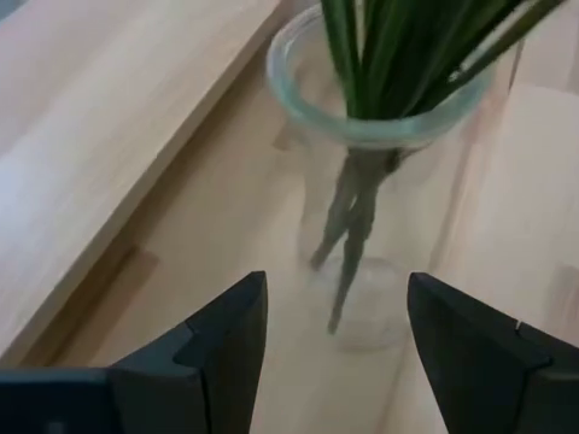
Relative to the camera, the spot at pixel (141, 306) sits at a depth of 22cm.
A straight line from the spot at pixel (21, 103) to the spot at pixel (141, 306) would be 15cm long.
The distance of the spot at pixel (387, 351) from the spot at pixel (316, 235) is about 8cm.
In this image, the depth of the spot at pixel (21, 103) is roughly 25cm.
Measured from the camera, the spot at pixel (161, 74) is 26cm away.
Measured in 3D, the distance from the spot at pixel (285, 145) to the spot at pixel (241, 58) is 6cm.
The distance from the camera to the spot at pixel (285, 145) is 27cm.
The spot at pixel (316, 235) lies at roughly 23cm from the camera.
